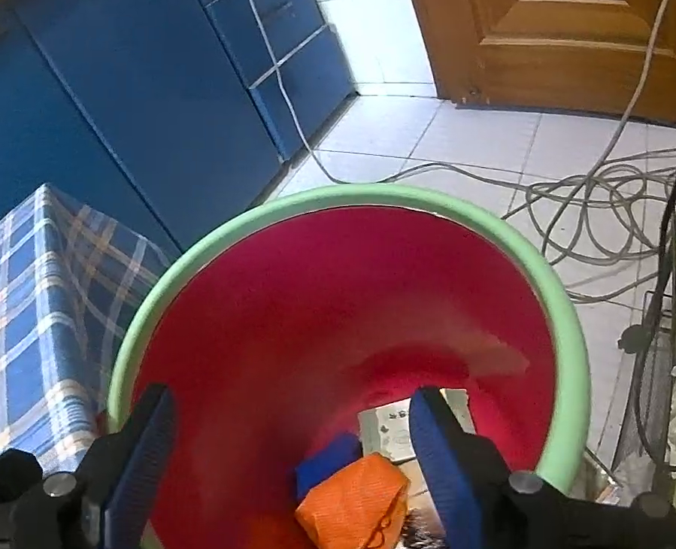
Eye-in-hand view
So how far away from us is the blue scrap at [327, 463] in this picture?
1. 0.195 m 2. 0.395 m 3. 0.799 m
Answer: 2. 0.395 m
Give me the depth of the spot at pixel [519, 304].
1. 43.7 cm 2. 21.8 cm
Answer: 2. 21.8 cm
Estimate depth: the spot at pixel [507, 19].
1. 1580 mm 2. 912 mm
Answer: 2. 912 mm
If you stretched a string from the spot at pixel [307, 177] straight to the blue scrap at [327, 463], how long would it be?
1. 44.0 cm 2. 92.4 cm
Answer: 2. 92.4 cm
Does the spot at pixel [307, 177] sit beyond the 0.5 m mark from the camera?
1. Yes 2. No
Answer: 1. Yes
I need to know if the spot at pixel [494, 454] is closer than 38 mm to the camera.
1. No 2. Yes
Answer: 1. No
